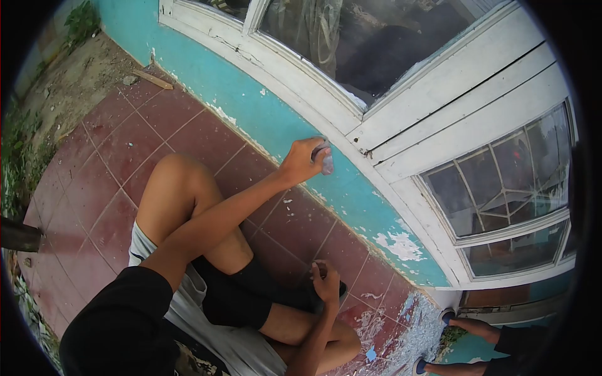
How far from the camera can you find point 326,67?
34.0 centimetres

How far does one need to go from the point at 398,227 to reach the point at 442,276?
0.362 meters

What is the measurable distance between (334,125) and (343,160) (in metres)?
0.094

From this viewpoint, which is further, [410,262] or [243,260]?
[410,262]

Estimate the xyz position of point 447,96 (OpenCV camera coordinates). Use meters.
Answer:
(0.230, -0.137, 0.185)

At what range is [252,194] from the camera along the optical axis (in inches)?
14.69

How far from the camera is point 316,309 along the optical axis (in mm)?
443

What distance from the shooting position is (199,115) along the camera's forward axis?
564mm

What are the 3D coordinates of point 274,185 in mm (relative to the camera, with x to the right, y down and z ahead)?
(-33, -9, 392)

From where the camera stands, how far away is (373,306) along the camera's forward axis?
623mm

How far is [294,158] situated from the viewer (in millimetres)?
391

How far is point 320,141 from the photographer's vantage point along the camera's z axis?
0.400 metres

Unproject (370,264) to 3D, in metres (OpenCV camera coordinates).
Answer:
(0.311, 0.288, 0.659)

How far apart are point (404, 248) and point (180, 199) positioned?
0.653 metres

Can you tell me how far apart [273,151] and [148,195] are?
1.231 feet

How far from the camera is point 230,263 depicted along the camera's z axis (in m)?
0.368

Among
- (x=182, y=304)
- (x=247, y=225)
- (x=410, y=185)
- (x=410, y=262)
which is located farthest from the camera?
(x=410, y=262)

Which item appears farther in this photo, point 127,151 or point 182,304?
point 127,151

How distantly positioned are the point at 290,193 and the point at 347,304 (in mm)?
452

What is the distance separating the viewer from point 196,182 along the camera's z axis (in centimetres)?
33.4

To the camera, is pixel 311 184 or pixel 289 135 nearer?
pixel 289 135

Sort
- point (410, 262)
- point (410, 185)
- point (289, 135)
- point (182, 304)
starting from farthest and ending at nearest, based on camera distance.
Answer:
point (410, 262) > point (289, 135) > point (410, 185) > point (182, 304)

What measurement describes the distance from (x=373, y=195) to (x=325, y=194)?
0.167 meters
